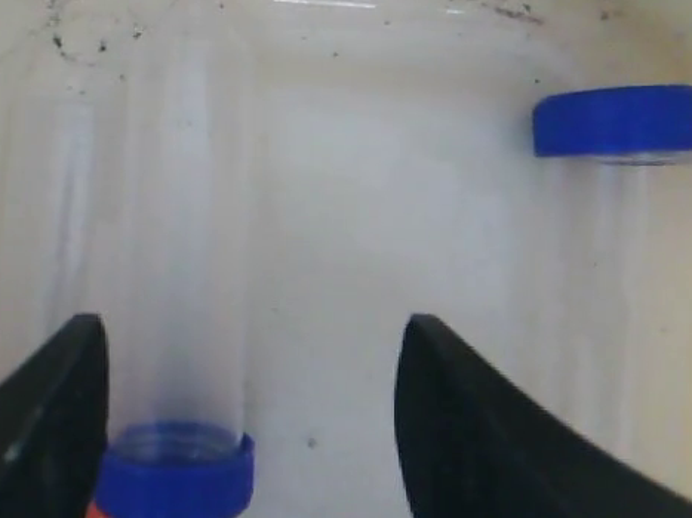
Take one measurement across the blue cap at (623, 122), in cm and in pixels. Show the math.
Physical span ≈ 1.4 cm
Edges: (621, 88), (626, 154)
Apparent span = √((626 − 621)² + (154 − 88)²) = 66 px
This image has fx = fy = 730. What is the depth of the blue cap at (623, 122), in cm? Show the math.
Depth = focal length × physical span / apparent span = 730 × 1.4 / 66 = 15.5 cm
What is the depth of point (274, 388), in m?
0.178
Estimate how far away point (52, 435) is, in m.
0.086
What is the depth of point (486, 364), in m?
0.099
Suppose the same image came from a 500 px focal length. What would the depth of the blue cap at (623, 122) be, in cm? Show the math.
Depth = focal length × physical span / apparent span = 500 × 1.4 / 66 = 10.6 cm
